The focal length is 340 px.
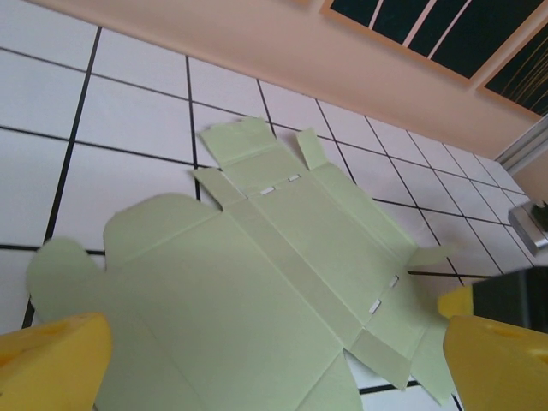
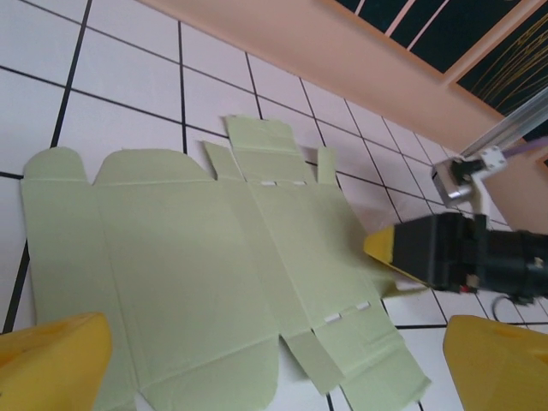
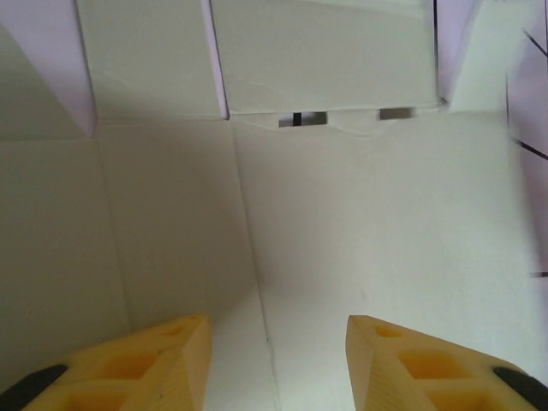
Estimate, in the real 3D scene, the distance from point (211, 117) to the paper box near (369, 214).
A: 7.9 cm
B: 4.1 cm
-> A
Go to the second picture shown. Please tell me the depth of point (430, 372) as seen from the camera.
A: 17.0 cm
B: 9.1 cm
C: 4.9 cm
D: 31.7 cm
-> D
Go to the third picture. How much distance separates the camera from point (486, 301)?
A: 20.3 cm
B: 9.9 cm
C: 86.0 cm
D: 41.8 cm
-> A
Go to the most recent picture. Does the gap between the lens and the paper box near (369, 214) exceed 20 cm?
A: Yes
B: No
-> B
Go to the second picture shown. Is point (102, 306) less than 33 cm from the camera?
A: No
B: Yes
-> B
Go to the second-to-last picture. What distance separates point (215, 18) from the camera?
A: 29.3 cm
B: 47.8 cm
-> B
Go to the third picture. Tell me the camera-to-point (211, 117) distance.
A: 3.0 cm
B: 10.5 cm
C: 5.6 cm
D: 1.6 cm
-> B
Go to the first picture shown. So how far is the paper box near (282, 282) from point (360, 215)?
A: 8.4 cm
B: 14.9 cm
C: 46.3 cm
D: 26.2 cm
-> B
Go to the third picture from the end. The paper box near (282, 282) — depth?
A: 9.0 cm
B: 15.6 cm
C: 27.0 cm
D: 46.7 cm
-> C
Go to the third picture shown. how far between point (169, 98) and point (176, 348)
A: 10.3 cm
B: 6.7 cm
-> B
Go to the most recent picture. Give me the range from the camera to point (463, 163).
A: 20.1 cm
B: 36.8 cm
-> A
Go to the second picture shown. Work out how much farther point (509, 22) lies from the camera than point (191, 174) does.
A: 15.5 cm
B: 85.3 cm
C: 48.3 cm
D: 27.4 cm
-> D
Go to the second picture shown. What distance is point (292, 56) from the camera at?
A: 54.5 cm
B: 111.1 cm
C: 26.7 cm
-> A
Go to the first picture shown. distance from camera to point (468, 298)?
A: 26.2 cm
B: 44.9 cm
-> A
